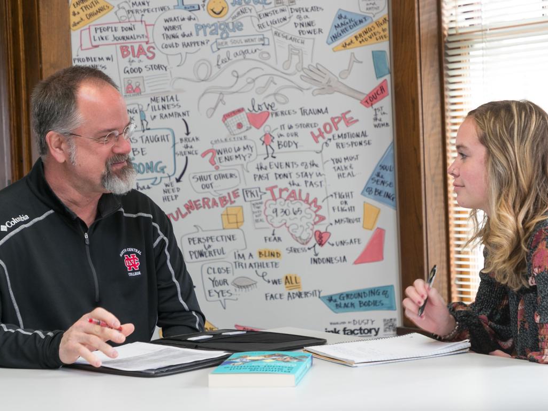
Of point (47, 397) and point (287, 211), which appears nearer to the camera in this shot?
point (47, 397)

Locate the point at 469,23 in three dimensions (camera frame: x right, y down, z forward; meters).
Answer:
(0.80, -0.75, 3.07)

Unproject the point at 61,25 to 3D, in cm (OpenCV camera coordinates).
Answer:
(-96, -81, 340)

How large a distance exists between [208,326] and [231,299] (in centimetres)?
16

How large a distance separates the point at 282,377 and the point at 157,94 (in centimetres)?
214

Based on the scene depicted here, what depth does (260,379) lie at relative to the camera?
147 centimetres

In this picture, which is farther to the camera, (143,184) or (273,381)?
(143,184)

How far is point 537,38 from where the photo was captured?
114 inches

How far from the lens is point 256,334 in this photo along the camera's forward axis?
1959 millimetres

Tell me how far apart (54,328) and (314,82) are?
1.64 m

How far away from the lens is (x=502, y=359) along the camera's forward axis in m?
1.66

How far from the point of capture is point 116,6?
11.1ft

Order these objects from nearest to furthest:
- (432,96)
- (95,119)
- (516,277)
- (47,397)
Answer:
(47,397) → (516,277) → (95,119) → (432,96)

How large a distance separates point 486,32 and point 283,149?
0.97 meters

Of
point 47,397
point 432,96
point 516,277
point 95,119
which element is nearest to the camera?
point 47,397

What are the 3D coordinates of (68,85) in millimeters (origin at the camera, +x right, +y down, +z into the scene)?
(-612, -357, 2247)

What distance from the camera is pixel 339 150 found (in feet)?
10.6

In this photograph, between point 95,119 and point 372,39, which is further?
point 372,39

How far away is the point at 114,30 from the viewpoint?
338 cm

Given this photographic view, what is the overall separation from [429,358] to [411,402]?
356 mm

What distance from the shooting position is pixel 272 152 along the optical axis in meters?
3.28

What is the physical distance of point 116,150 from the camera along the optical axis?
89.3 inches

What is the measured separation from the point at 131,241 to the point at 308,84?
1.29 meters
